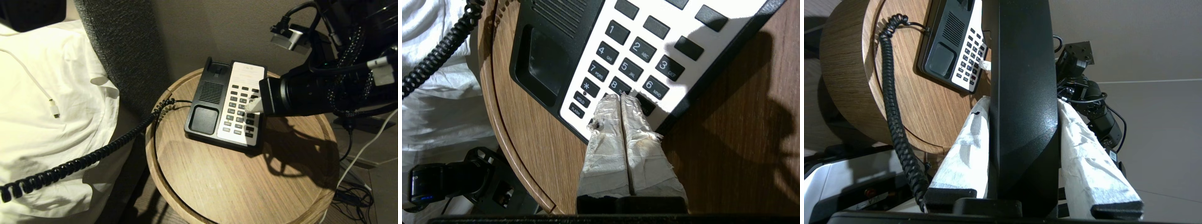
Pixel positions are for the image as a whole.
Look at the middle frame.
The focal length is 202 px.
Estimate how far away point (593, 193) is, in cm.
7.1
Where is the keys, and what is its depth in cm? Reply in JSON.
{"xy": [630, 68], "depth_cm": 13.0}
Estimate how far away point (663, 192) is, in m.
0.072
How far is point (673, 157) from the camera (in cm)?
17.7
